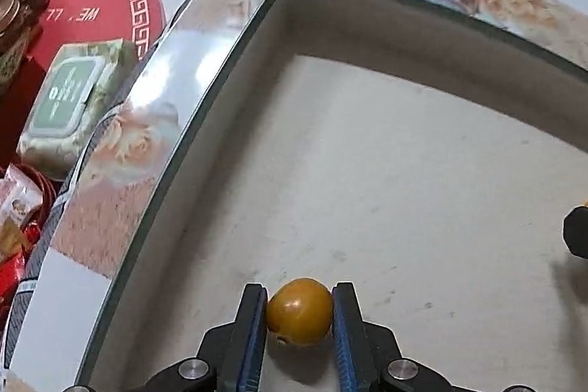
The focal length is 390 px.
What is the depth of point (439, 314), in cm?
13.5
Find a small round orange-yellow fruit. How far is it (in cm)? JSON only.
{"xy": [299, 311], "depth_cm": 11.0}
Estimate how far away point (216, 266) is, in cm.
14.1
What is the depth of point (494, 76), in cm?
16.7
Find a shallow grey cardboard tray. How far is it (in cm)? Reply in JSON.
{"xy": [453, 17], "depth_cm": 15.0}
